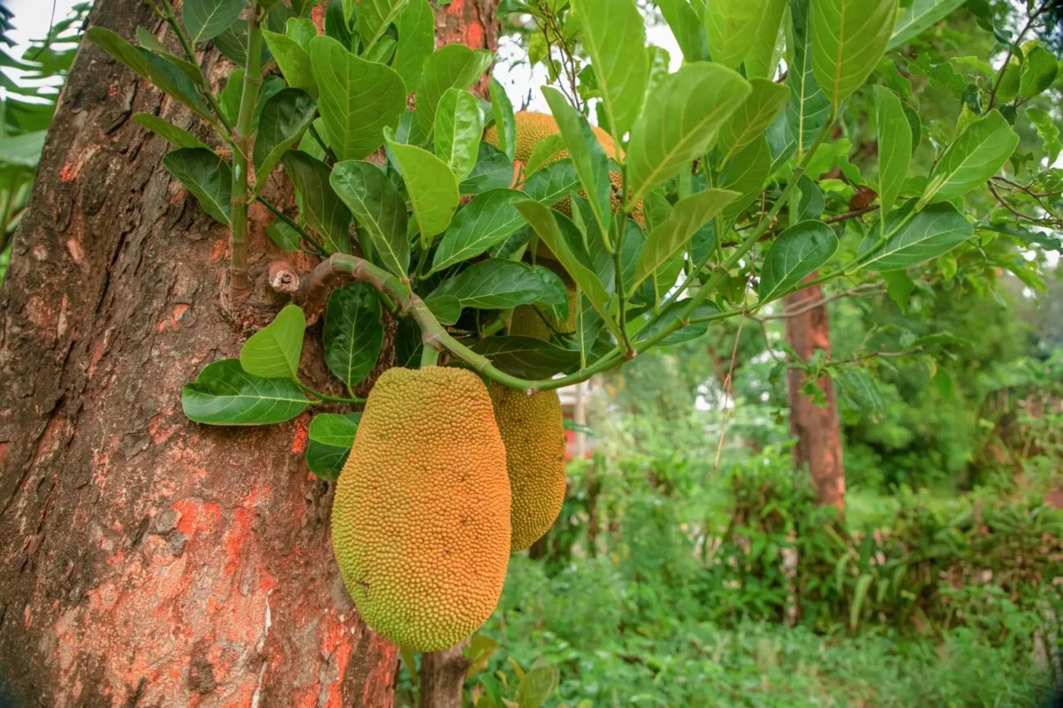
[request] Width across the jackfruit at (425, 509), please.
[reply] 218 millimetres
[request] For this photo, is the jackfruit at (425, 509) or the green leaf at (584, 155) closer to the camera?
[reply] the green leaf
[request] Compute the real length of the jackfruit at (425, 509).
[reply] 353 millimetres
